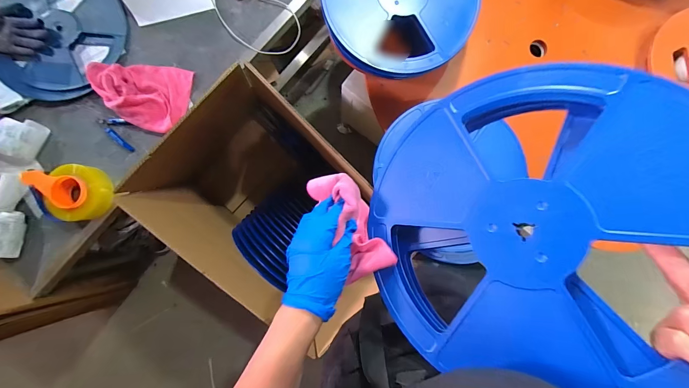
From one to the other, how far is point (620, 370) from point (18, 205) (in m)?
1.133

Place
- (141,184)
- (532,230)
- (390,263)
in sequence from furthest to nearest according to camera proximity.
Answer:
(141,184) → (390,263) → (532,230)

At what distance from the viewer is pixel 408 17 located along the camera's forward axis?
1.979ft

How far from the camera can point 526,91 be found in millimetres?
302

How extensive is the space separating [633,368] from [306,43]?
4.021 ft

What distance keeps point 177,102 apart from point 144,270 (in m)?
0.719

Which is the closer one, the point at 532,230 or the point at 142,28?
the point at 532,230

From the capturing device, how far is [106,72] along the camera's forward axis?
71.8 centimetres

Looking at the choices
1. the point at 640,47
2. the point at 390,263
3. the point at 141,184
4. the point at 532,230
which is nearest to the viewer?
the point at 532,230

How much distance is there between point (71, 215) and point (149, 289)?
0.649m

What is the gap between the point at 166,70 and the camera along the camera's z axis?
0.758m

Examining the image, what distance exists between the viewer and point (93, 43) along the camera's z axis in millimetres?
768

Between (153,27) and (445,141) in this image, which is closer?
(445,141)

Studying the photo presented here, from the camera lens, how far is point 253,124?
106.6 centimetres

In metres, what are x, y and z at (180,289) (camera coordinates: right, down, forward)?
(-0.706, 0.409, 1.282)

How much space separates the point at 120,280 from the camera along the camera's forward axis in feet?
3.454

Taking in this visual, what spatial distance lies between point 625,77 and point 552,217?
134mm

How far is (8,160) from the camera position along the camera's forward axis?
737 mm

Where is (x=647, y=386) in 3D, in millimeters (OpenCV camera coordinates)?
(235, 149, 231)

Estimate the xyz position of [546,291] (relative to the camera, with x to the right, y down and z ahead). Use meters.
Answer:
(0.181, 0.087, 0.268)

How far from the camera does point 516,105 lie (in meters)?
0.310

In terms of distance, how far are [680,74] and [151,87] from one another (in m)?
1.309
